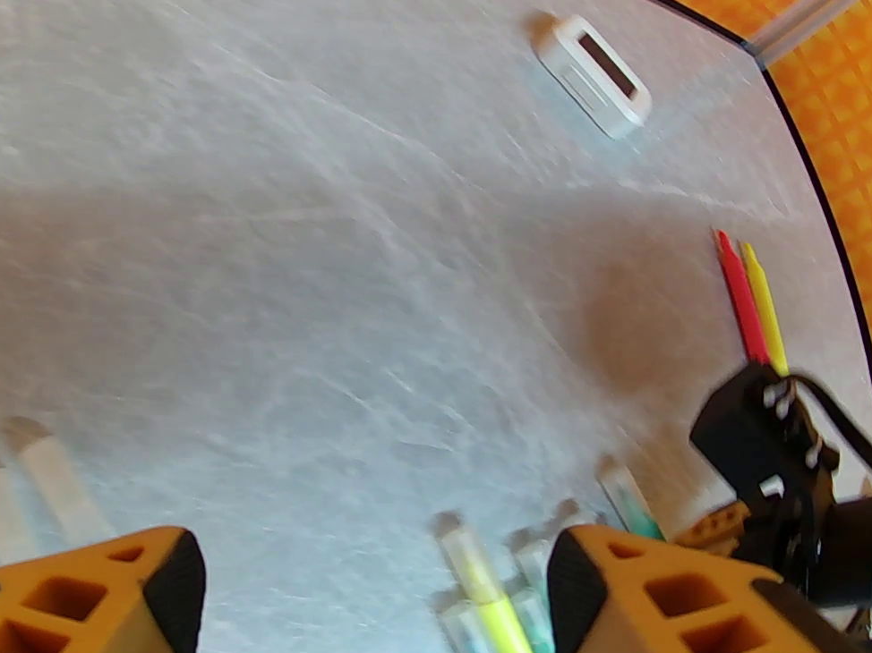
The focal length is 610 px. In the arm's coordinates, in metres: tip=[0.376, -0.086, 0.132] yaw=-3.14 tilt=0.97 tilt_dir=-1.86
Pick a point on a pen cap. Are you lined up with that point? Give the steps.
Pen cap: pixel (465, 555)
Spot straight below the gripper: (196, 520)
Gap right in the picture ≈ 0.108 m
Gap up in the picture ≈ -0.015 m
Picture right, in the arm's axes = (cos(yaw), sin(yaw)) = (cos(-3.14), sin(-3.14)) = (-1.000, -0.002)
Picture up, in the arm's axes = (-sin(yaw), cos(yaw)) = (0.002, -1.000)
Move = gap right × picture right + gap up × picture up = 0.108 × (-1.000, -0.002) + (-0.015) × (0.002, -1.000) = (-0.108, 0.015) m
Target = tip + move = (0.376, -0.086) + (-0.108, 0.015) = (0.268, -0.071) m
Distance to move = √((-0.108)² + 0.015²) = 0.109 m
Lined up (within 0.02 m)? 0.109 ≥ 0.02, so no
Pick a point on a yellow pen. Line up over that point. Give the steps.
Yellow pen: pixel (756, 275)
Spot straight below the gripper: (196, 520)
Gap right in the picture ≈ 0.407 m
Gap up in the picture ≈ 0.154 m
Picture right, in the arm's axes = (cos(yaw), sin(yaw)) = (cos(-3.14), sin(-3.14)) = (-1.000, -0.002)
Picture up, in the arm's axes = (-sin(yaw), cos(yaw)) = (0.002, -1.000)
Move = gap right × picture right + gap up × picture up = 0.407 × (-1.000, -0.002) + 0.154 × (0.002, -1.000) = (-0.407, -0.155) m
Target = tip + move = (0.376, -0.086) + (-0.407, -0.155) = (-0.031, -0.241) m
Distance to move = √((-0.407)² + (-0.155)²) = 0.436 m
Lined up to begin with (within 0.02 m)? 0.436 ≥ 0.02, so no
